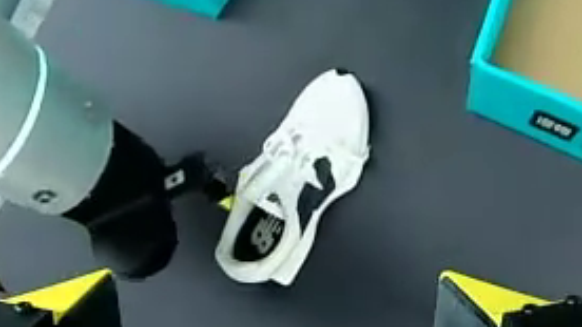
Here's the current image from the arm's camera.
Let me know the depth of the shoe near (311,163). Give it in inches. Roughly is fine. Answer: About 20 in.
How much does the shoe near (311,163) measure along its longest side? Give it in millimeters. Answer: About 279 mm.
